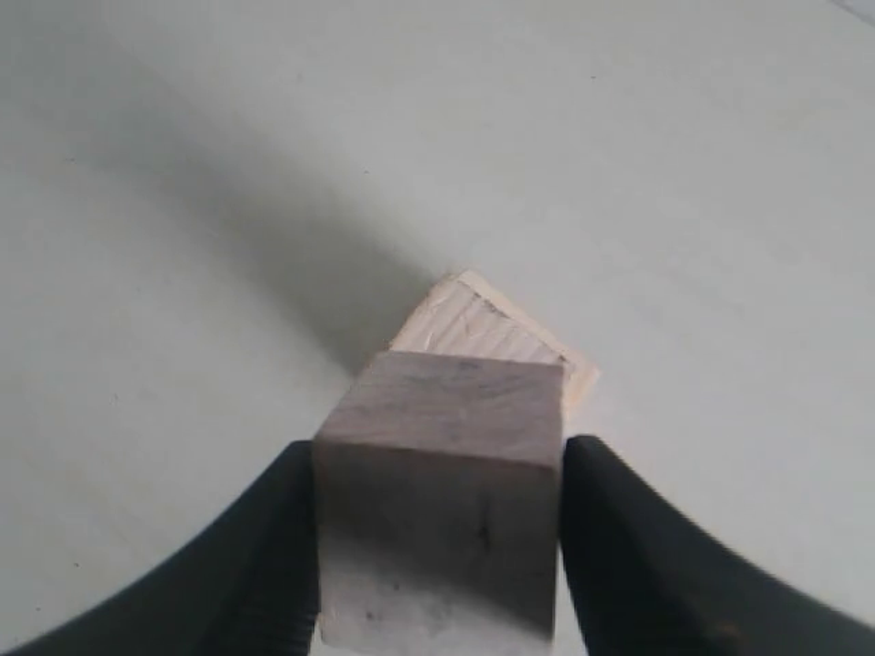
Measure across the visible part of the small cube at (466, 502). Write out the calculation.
True span ≈ 3.7 cm
Opposite edges: (315, 502), (558, 502)
Apparent span = 558 − 315 = 243 px
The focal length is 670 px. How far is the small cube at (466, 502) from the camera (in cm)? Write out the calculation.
Distance = focal length × true span ÷ apparent span = 670 × 3.7 ÷ 243 = 10.2 cm
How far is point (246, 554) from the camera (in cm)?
8.1
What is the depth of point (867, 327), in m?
0.381
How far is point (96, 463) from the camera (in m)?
0.390
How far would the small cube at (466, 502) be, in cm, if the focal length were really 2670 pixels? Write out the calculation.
Distance = focal length × true span ÷ apparent span = 2670 × 3.7 ÷ 243 = 40.7 cm
